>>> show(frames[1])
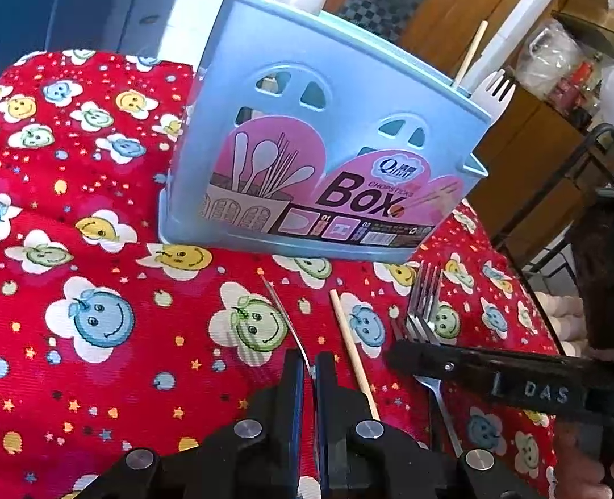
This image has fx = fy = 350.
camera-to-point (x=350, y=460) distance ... 67 millimetres
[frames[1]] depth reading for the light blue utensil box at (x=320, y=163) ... 163 millimetres
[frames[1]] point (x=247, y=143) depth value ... 148 millimetres
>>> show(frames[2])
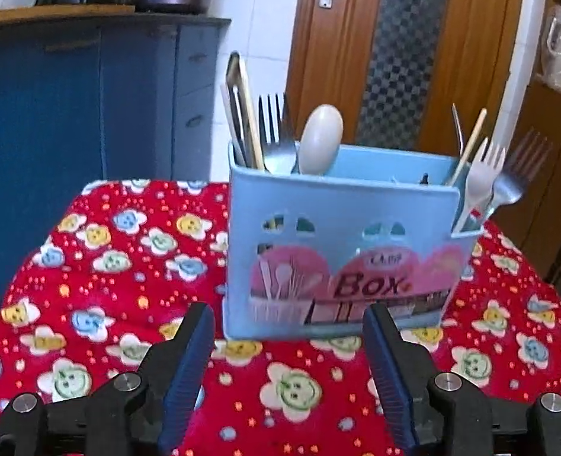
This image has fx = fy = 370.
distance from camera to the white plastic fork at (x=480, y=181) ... 260 millimetres
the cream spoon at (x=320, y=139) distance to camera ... 246 millimetres
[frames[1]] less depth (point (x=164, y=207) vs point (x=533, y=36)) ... point (x=164, y=207)
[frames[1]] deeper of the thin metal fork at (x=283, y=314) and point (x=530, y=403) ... the thin metal fork at (x=283, y=314)
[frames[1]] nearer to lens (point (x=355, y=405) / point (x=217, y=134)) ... point (x=355, y=405)
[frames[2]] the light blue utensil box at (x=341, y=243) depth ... 222 millimetres
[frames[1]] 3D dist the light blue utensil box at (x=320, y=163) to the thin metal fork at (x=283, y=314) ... 76 millimetres
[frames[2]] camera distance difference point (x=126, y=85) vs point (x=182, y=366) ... 686 millimetres
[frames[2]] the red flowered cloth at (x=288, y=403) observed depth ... 214 millimetres
